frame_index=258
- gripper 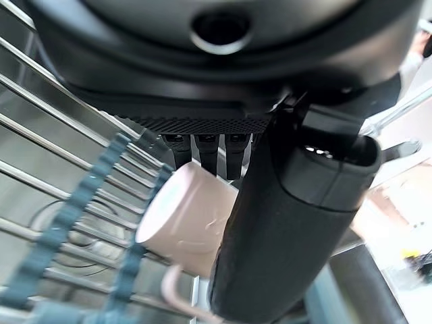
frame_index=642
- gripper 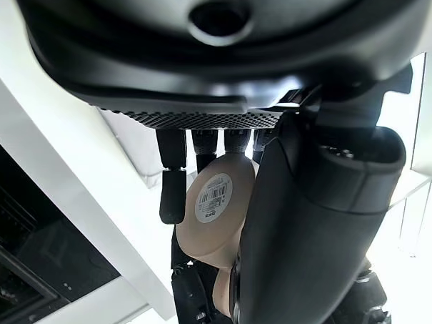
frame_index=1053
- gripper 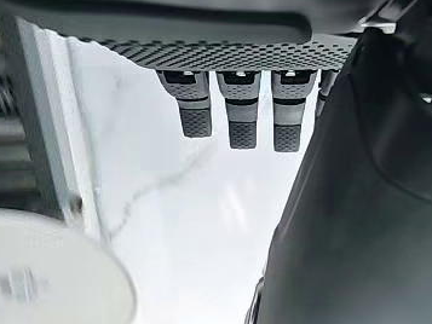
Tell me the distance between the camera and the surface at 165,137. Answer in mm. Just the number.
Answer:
567
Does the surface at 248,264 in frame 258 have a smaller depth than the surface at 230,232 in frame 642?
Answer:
Yes
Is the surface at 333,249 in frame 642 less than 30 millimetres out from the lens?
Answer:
No
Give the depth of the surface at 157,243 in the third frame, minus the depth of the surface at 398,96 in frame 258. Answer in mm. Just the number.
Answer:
577
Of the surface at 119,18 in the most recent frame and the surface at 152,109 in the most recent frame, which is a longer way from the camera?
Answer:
surface at 152,109 in the most recent frame
